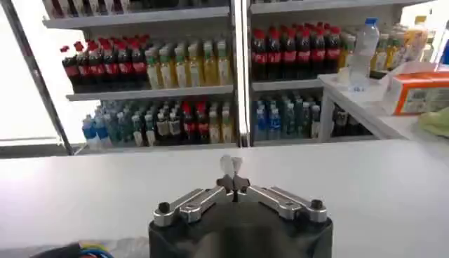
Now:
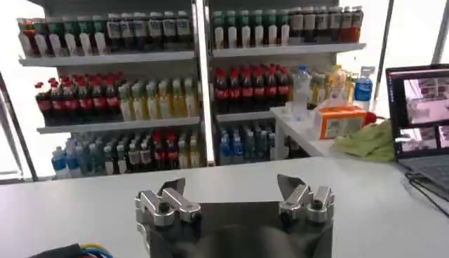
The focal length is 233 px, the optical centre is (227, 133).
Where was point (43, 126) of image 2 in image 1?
[71, 93]
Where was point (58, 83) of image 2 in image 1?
[84, 46]
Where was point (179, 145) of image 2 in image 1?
[210, 116]
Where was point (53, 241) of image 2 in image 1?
[60, 241]
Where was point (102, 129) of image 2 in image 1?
[129, 97]
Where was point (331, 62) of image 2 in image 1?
[394, 19]
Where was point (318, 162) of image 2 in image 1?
[397, 146]
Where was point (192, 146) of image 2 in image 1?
[224, 117]
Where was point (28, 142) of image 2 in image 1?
[63, 109]
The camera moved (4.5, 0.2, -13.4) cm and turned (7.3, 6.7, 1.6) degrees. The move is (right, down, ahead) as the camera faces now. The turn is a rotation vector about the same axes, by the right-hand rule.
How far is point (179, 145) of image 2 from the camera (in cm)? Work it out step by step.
Same point in image 1: (210, 116)
Lens distortion: small
With the camera's turn undone = (210, 116) rotated by (-7.3, -6.7, -1.6) degrees = (182, 147)
Parallax in x = 182 - 179 = 3 px, too small to triangulate
Estimated depth ~ 136.2 cm
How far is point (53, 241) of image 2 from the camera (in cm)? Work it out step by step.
Same point in image 1: (60, 241)
Lens distortion: small
With the camera's turn undone = (60, 241) rotated by (-7.3, -6.7, -1.6) degrees = (3, 300)
Parallax in y = 300 - 241 = 59 px
Pixels from centre = 300 - 133 = 167 px
Depth = (focal length * move down - pixels from centre * move ahead) / parallax = (233 * 0.2 - 167 * (-13.4)) / 59 = (46.6 - (-2237.8)) / 59 = 2284.4 / 59 = 38.7 cm
